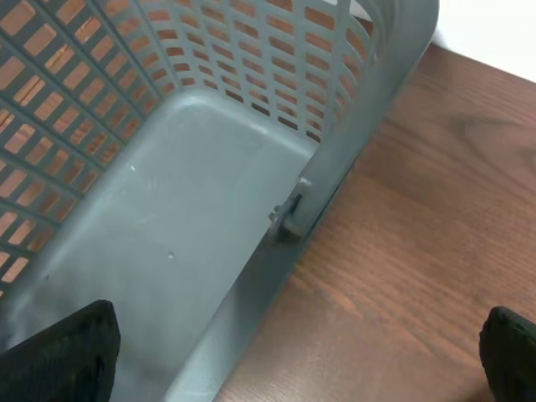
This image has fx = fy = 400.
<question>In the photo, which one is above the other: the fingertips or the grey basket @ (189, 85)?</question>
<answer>The grey basket @ (189, 85).</answer>
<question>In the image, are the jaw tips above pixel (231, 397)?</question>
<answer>Yes.</answer>
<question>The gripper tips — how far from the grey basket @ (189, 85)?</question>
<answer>Approximately 41.2 centimetres.</answer>
